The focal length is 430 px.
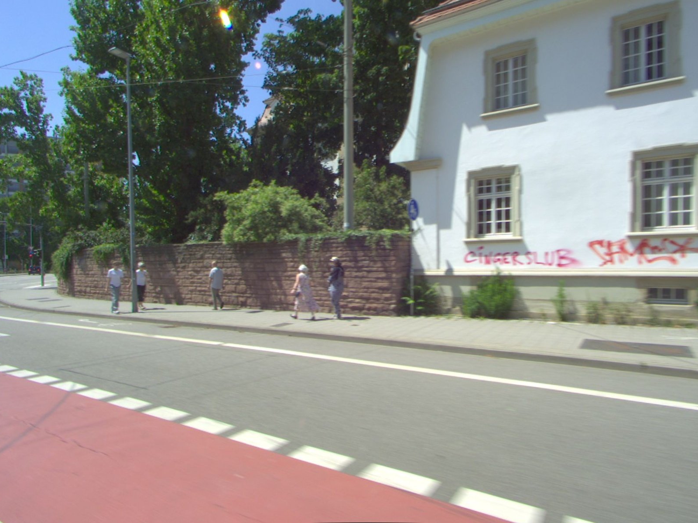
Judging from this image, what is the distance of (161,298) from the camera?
18.3 metres

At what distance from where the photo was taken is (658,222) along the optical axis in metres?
9.79

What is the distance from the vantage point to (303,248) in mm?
13844

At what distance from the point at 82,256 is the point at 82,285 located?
57.3 inches

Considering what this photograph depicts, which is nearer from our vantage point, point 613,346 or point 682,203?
point 613,346

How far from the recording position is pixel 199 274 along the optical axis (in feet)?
55.4

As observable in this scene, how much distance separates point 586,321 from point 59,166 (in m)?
36.9

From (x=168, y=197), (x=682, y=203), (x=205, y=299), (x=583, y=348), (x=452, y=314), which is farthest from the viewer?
(x=168, y=197)

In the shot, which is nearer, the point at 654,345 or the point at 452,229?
the point at 654,345

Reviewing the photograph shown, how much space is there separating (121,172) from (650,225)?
2108 centimetres

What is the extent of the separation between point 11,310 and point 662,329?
21.7 m

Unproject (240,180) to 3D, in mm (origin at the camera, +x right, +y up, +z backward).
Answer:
(-4543, 3270, -18243)

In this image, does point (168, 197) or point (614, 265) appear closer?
point (614, 265)

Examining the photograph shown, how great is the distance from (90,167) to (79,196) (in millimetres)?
2582

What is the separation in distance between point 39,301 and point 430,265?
60.9 ft

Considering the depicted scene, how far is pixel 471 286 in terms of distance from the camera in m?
11.7

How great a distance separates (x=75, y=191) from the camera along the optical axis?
37394 mm

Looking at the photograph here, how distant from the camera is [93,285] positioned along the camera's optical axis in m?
21.5

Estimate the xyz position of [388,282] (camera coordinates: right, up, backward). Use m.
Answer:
(1.13, -0.58, -12.24)

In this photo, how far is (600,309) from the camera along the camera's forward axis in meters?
9.90

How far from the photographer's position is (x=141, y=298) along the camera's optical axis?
52.5ft

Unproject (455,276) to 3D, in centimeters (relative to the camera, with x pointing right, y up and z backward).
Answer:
(298, -41, -1187)

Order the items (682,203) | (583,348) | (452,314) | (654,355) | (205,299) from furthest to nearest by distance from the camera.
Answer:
(205,299)
(452,314)
(682,203)
(583,348)
(654,355)
